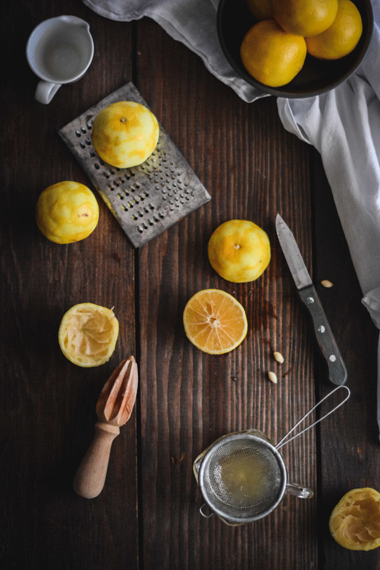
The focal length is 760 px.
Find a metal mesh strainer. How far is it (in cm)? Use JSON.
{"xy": [249, 472], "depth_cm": 86.0}
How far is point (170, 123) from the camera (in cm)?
91.8
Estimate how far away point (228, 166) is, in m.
0.923
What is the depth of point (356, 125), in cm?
89.8
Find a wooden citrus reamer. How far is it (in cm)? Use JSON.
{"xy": [107, 427], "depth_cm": 84.6}
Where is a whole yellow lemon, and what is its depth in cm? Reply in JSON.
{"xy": [125, 133], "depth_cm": 84.0}
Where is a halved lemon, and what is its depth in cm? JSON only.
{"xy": [88, 334], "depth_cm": 87.5}
